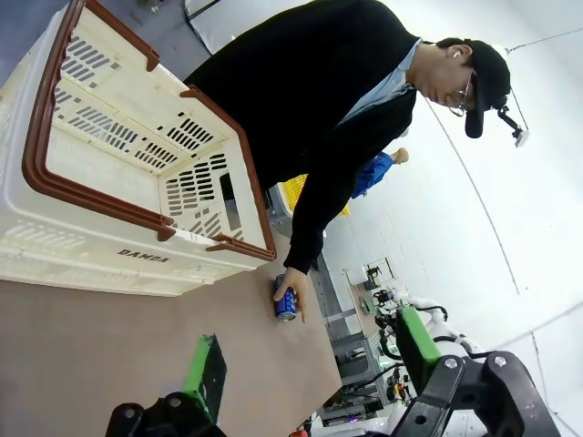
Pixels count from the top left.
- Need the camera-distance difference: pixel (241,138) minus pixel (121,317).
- Around 14.4 centimetres.
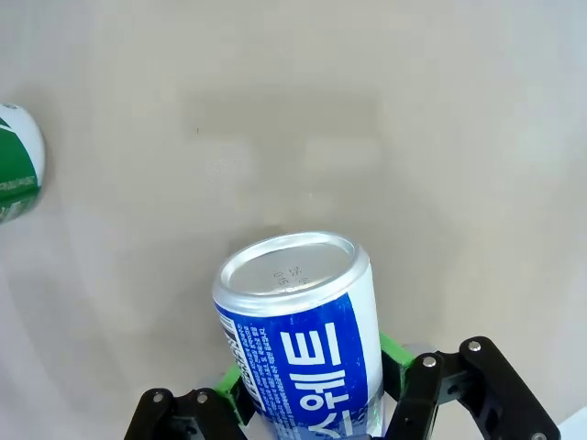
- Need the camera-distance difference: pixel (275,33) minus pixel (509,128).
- Around -2.2 centimetres.
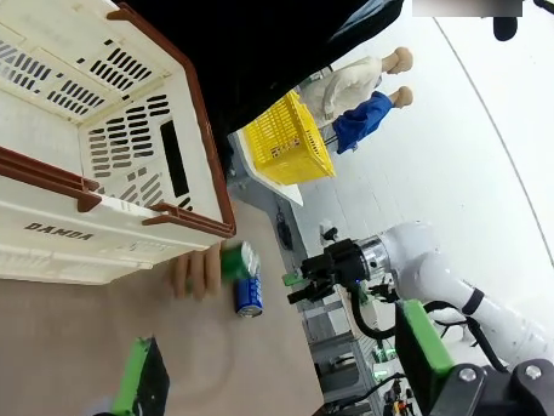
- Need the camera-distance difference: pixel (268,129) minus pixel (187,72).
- Around 90.4 centimetres.
